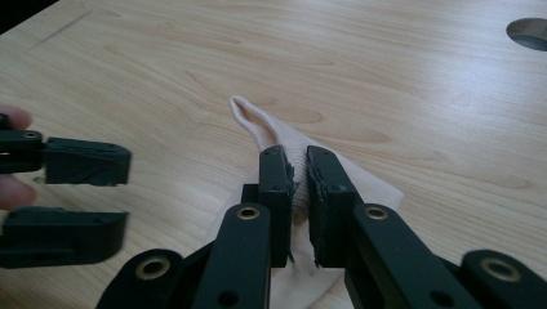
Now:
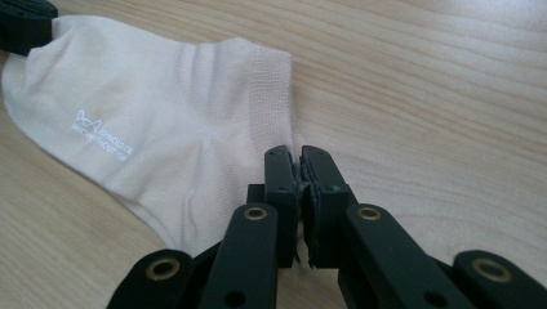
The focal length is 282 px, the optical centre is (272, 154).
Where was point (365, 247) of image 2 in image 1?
on the gripper
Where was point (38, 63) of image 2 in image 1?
out of view
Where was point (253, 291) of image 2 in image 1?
on the gripper
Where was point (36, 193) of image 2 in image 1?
out of view
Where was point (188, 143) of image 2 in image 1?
out of view
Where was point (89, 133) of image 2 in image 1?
out of view
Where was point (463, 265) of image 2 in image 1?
on the gripper
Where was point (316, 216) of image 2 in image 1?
on the gripper
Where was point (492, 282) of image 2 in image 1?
on the gripper
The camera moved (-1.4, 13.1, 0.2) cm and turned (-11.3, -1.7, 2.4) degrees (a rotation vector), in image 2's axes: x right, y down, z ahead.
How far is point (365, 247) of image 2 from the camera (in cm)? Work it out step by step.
In image 1: it moves with the camera, so can't triangulate
Depth by eye ≈ 5.9 cm
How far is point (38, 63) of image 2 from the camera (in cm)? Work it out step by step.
In image 1: out of view, so can't triangulate
Depth by eye ≈ 13.9 cm
